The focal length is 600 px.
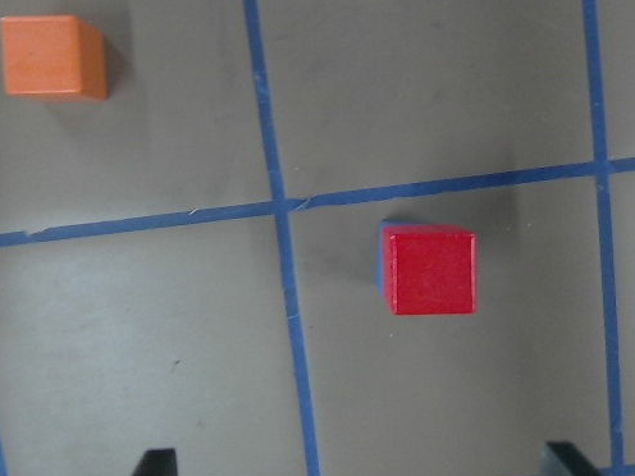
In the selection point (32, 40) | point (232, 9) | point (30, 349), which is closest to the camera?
point (32, 40)

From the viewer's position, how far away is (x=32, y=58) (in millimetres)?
378

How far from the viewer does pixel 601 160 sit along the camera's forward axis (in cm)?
43.7

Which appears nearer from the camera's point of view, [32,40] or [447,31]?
[32,40]

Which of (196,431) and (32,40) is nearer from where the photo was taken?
(32,40)

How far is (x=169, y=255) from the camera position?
444 millimetres

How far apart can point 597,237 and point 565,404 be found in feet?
0.431

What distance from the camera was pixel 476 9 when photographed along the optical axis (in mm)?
424

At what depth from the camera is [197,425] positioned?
0.460m

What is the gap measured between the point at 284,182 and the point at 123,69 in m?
0.141

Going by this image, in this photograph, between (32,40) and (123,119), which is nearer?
(32,40)

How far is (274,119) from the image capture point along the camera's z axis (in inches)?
17.04

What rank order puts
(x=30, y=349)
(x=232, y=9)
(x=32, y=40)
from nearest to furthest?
(x=32, y=40) < (x=232, y=9) < (x=30, y=349)

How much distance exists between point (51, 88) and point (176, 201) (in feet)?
0.367

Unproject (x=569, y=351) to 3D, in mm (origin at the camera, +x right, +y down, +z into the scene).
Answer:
(192, 86, 455)

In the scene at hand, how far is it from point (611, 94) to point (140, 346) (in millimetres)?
394

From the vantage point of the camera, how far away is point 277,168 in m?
0.437

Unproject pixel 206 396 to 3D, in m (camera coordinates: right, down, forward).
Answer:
(-0.085, 0.122, 0.457)

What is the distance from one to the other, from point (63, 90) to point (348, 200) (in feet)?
0.677

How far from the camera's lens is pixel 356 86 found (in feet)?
1.412

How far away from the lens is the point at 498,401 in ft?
1.507

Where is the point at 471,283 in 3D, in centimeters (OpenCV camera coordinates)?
(9.0, 2.7, 34.8)

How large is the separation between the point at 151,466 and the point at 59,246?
0.349 metres
